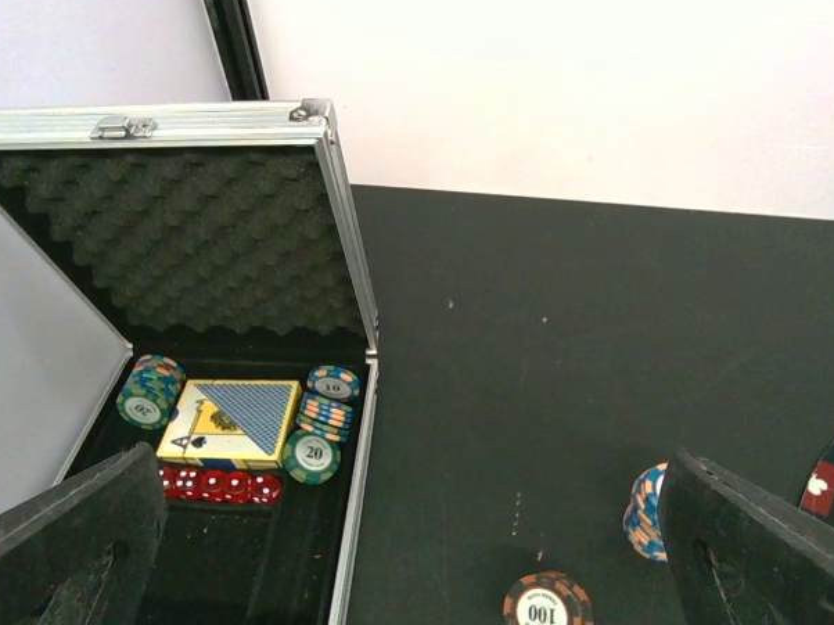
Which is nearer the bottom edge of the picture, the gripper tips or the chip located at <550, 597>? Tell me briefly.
The chip located at <550, 597> is nearer the bottom of the picture than the gripper tips.
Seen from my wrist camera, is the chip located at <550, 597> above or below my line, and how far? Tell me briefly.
The chip located at <550, 597> is 201 mm down.
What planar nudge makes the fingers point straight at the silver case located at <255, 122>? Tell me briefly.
Jog 79 mm left and 33 mm up.
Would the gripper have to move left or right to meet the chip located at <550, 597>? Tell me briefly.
For the chip located at <550, 597>, it's right.
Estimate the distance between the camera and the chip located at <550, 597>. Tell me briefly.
About 290 mm.
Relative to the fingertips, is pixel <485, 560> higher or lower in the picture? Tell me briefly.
In the picture, pixel <485, 560> appears lower than the fingertips.
